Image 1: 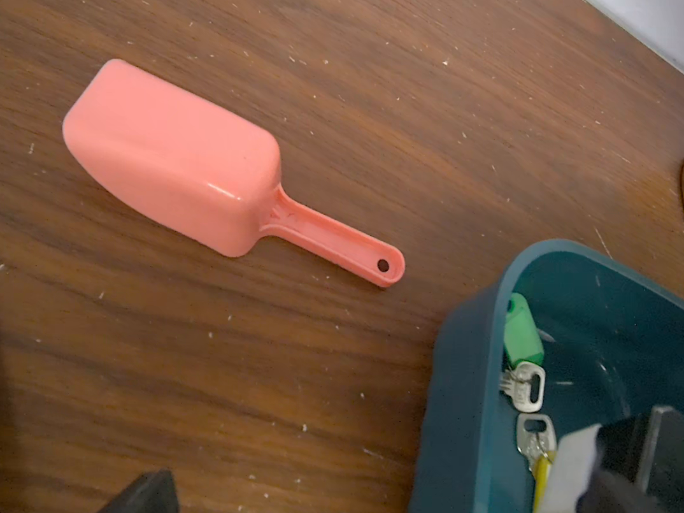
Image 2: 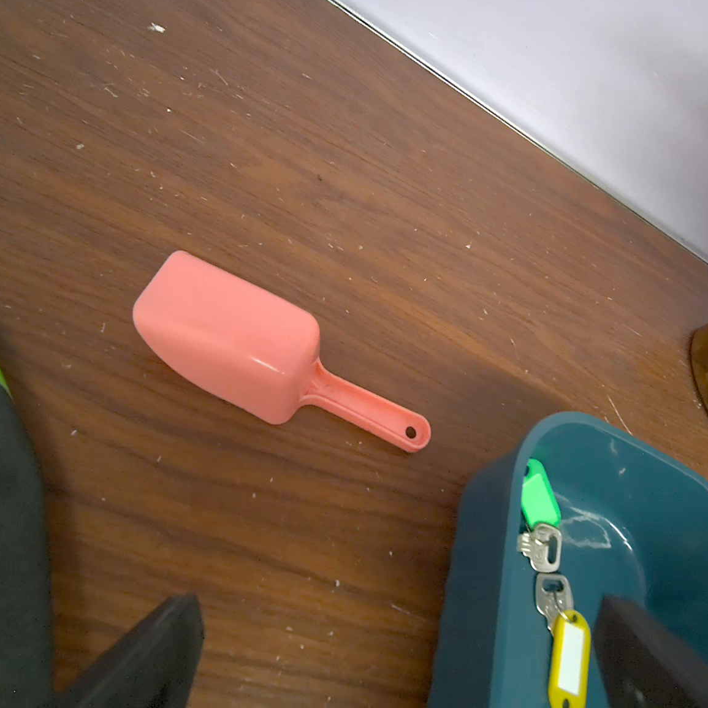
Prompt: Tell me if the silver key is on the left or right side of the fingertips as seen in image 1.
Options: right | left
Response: right

